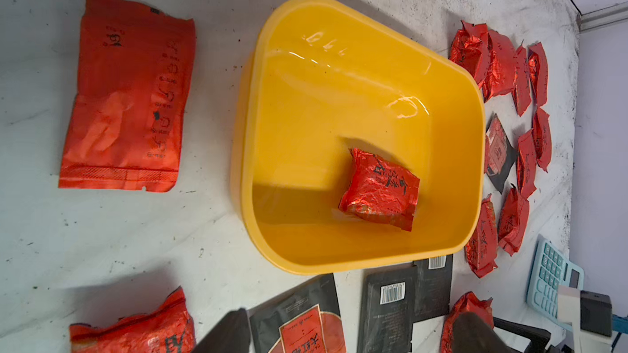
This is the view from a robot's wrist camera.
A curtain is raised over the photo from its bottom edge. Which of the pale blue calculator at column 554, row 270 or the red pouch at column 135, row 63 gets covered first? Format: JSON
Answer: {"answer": "the pale blue calculator"}
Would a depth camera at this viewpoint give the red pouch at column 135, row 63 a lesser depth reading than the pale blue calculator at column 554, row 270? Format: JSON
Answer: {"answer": "yes"}
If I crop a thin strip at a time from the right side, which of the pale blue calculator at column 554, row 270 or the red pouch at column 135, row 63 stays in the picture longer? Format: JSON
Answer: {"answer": "the red pouch"}
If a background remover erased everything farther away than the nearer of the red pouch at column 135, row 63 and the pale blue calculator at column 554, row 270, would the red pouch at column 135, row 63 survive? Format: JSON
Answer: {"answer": "yes"}
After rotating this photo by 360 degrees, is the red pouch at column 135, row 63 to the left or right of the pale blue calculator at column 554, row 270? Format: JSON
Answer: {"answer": "left"}
